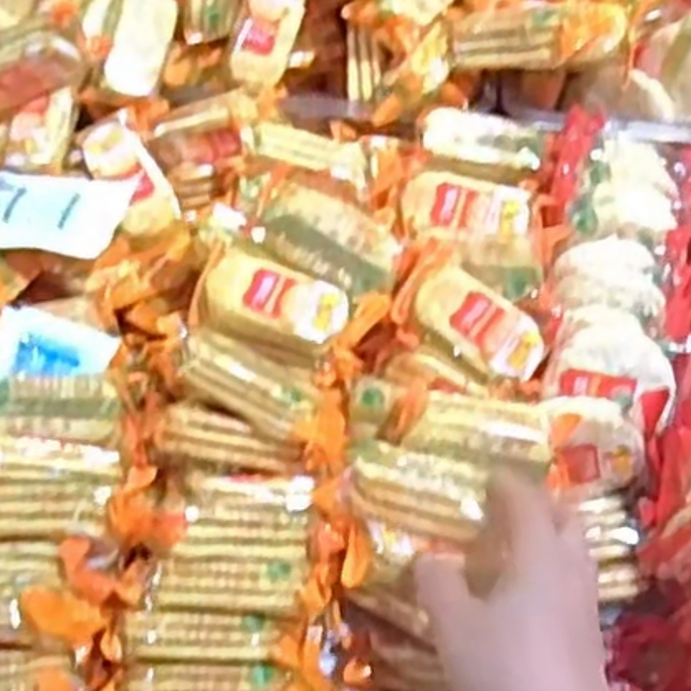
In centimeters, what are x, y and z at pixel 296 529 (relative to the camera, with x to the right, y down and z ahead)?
(-2.3, 9.0, 47.8)

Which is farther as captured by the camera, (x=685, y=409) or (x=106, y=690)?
(x=685, y=409)

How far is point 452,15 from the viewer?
658 millimetres

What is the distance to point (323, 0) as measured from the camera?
650mm

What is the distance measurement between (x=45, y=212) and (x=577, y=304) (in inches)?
11.71

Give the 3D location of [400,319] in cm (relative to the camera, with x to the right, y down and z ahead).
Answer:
(2.9, -1.2, 53.1)

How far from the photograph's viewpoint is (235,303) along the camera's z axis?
0.526m

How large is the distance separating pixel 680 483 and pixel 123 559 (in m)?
0.290

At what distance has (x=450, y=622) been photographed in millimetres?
419

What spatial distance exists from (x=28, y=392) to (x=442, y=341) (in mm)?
216

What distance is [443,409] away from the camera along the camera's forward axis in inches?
20.16

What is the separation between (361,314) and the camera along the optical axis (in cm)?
53.4

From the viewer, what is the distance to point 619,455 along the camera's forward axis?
539 mm

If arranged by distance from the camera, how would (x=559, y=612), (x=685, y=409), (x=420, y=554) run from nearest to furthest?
(x=559, y=612), (x=420, y=554), (x=685, y=409)

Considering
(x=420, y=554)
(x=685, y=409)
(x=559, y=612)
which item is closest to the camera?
(x=559, y=612)

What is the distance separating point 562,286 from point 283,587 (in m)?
0.240

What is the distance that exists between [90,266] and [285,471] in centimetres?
16.6

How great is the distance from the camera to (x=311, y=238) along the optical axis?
55.1cm

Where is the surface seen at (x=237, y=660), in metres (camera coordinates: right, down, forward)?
(-0.049, 0.145, 0.447)

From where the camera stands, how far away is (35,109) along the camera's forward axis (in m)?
0.599

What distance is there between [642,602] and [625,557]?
0.108 feet
